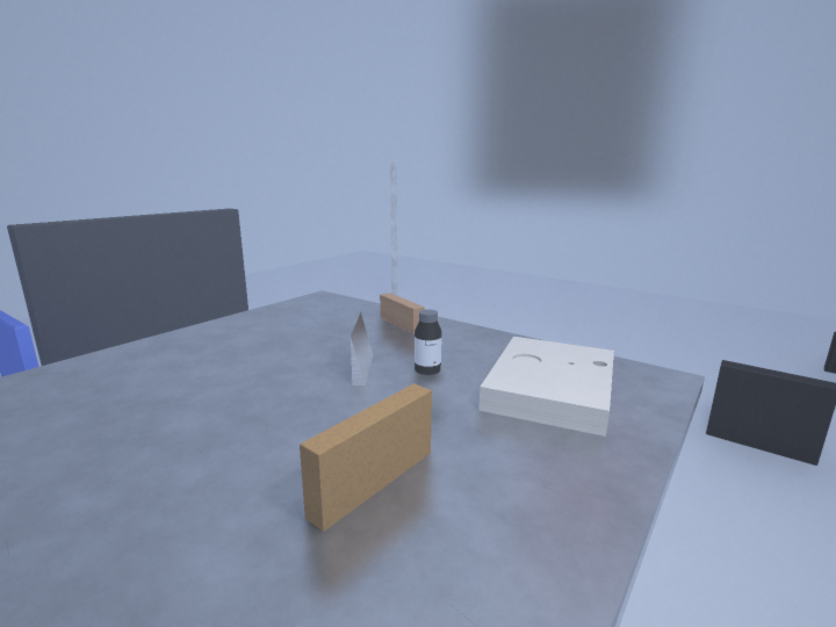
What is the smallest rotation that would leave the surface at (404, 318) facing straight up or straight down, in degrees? 90
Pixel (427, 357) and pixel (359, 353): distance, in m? 0.110
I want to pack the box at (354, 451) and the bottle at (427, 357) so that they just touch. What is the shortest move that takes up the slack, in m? 0.204
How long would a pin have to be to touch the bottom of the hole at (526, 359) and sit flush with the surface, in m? 0.005
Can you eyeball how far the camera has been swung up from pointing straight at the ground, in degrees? 73
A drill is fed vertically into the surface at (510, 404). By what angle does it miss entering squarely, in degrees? 90
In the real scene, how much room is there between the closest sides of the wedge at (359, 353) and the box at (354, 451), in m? 0.179
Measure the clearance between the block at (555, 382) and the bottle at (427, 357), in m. 0.095
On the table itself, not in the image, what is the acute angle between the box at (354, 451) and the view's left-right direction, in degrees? 51
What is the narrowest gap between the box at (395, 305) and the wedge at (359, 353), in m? 0.132
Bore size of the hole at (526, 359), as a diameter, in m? 0.044
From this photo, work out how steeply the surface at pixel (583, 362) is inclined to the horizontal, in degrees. 0
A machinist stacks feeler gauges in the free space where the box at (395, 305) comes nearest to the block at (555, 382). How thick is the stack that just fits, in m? 0.200
